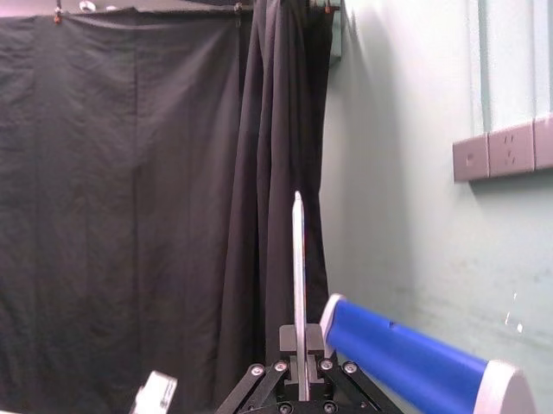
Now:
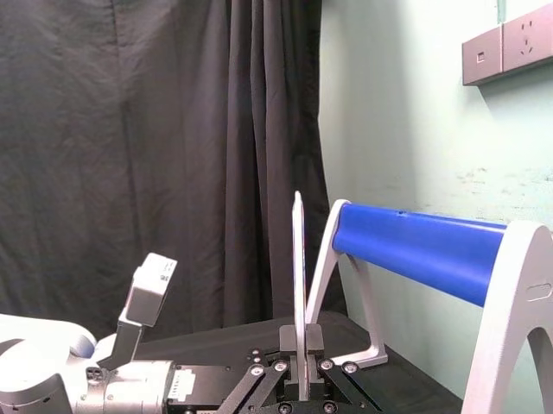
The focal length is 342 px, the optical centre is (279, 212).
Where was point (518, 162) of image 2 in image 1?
[507, 259]
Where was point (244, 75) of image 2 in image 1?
[252, 151]
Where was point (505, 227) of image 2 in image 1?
[486, 364]
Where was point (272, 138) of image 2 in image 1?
[274, 213]
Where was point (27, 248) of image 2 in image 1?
[24, 303]
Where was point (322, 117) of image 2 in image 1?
[323, 190]
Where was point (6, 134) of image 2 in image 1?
[22, 191]
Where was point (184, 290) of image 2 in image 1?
[177, 355]
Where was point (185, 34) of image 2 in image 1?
[199, 109]
